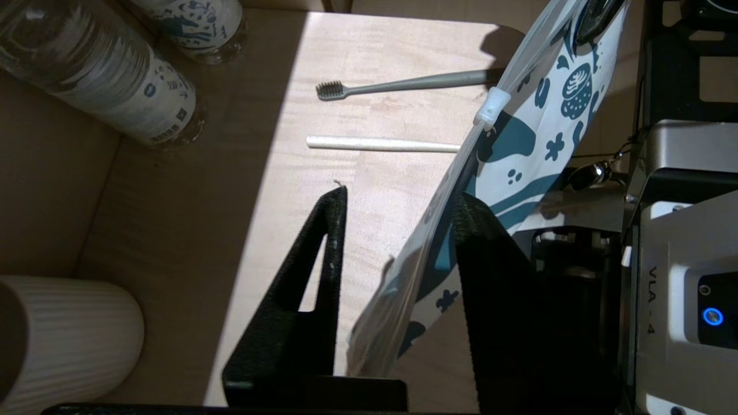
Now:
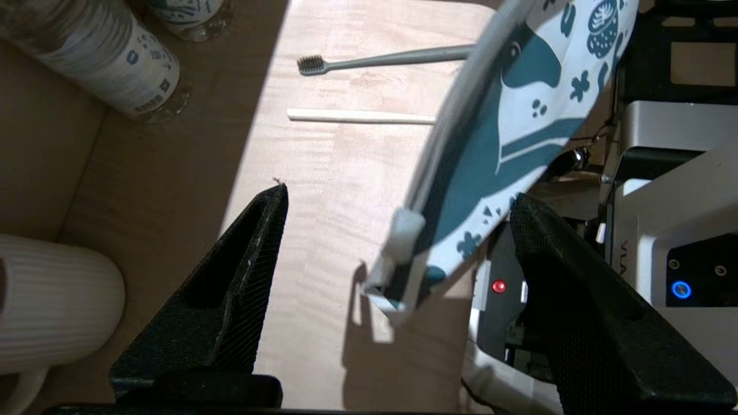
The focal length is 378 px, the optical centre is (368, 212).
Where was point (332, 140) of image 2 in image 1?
[353, 168]
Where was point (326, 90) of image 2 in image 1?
[346, 116]
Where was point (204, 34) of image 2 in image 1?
[219, 58]
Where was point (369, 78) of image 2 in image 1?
[390, 103]
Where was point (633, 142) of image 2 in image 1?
[661, 163]
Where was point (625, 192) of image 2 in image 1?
[652, 216]
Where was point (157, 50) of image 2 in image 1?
[173, 80]
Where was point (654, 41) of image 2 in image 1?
[681, 56]
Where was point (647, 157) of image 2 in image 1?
[675, 178]
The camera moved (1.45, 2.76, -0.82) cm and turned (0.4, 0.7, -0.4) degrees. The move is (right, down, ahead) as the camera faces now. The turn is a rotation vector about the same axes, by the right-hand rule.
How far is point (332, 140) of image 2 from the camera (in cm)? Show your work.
Same point in image 1: (353, 168)
Lens distortion: small
With the camera's turn undone = (353, 168) rotated by (-0.4, -0.7, 0.4) degrees = (349, 171)
Disparity in y = 171 - 140 = 31 px
Pixels from centre = 171 - 212 = -41 px
Depth = (focal length * move down - pixels from centre * move ahead) / disparity = (378 * 2.76 - (-41) * (-0.82)) / 31 = (1043.28 - 33.62) / 31 = 1009.66 / 31 = 32.6 cm
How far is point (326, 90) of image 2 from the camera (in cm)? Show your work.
Same point in image 1: (346, 116)
Lens distortion: small
With the camera's turn undone = (346, 116) rotated by (-0.4, -0.7, 0.4) degrees = (342, 119)
Disparity in y = 119 - 90 = 29 px
Pixels from centre = 119 - 212 = -93 px
Depth = (focal length * move down - pixels from centre * move ahead) / disparity = (378 * 2.76 - (-93) * (-0.82)) / 29 = (1043.28 - 76.26) / 29 = 967.02 / 29 = 33.3 cm
